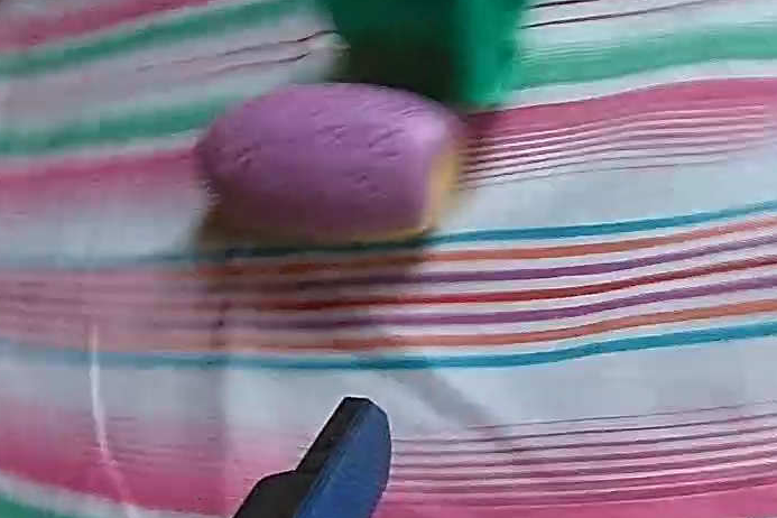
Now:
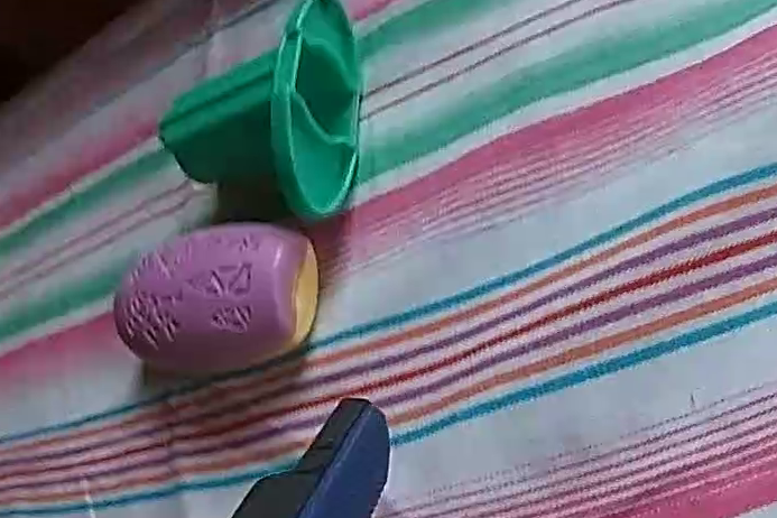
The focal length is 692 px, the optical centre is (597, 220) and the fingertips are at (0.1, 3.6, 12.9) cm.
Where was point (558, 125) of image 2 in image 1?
[747, 87]
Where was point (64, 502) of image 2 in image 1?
[62, 348]
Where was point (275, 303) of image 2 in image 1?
[416, 179]
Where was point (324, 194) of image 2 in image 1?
[485, 86]
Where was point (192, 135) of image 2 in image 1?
out of view
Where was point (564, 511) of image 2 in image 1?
[697, 468]
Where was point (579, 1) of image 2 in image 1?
out of view
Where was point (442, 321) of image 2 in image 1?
[597, 245]
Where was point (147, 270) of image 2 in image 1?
[263, 108]
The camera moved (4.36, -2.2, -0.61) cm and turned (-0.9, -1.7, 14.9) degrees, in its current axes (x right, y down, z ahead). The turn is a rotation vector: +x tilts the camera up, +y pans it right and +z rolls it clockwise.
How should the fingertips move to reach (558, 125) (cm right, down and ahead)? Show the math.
In image 1: (747, 87)
Lens distortion: small
With the camera's turn undone = (747, 87) rotated by (0.9, 1.7, -14.9) degrees = (728, 38)
Parallax in x = 728 - 558 = 170 px
Pixels from centre = 728 - 597 = 131 px
Depth = (focal length × move right - pixels from centre × move ahead) / parallax = (692 × 4.36 - 131 × (-0.61)) / 170 = (3017.12 - (-79.91)) / 170 = 3097.03 / 170 = 18.2 cm
Right of the camera = (x - centre x) × depth / focal length = (558 - 597) × 18.2 / 692 = -1.0 cm
Down from the camera = (y - centre y) × depth / focal length = (125 - 220) × 18.2 / 692 = -2.5 cm
Offset = (right, down, depth) - fingertips = (-1.0, -2.5, 18.2) - (0.1, 3.6, 12.9) = (-1.1, -6.1, 5.3) cm
If I closed now, would that point be between the fingertips? no
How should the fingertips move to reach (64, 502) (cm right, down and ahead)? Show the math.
In image 1: (62, 348)
Lens distortion: too large to triangulate
Depth ≈ 17.0 cm
Right of the camera ≈ -18.4 cm
Down from the camera ≈ 9.7 cm
Offset = (right, down, depth) - fingertips = (-18.4, 9.7, 17.0) - (0.1, 3.6, 12.9) = (-18.5, 6.1, 4.1) cm
If I closed now, would that point be between the fingertips? no
